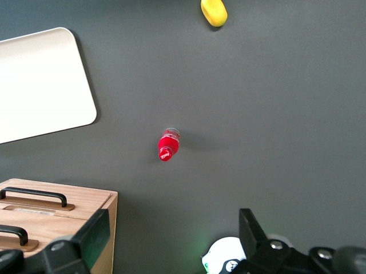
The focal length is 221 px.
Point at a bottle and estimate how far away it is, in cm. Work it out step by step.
Pixel: (168, 145)
Edge pixels: (157, 144), (179, 144)
Span in the image = 179 - 157 = 22 px
True span ~ 5.2 cm
Distance from the camera = focal length * true span / span in the image = 221 * 5.2 / 22 = 52.2 cm
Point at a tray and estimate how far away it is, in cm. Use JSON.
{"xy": [40, 85], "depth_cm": 61.7}
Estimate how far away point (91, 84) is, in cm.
61.8
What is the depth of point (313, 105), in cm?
62.9
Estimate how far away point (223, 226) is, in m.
0.70
